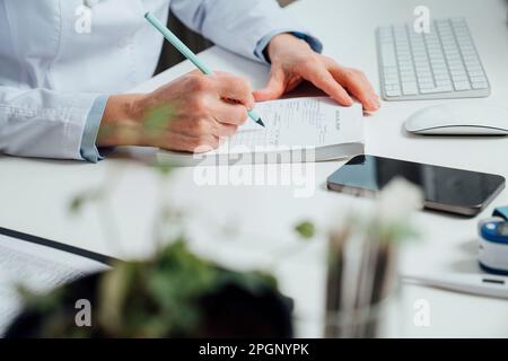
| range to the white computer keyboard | 1125 millimetres |
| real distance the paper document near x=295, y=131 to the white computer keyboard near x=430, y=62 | 249 millimetres |
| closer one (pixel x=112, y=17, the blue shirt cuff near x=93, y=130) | the blue shirt cuff near x=93, y=130 |
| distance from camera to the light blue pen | 987 millimetres |
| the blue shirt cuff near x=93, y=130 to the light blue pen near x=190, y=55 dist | 123 millimetres |
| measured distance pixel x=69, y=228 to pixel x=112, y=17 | 349 millimetres |
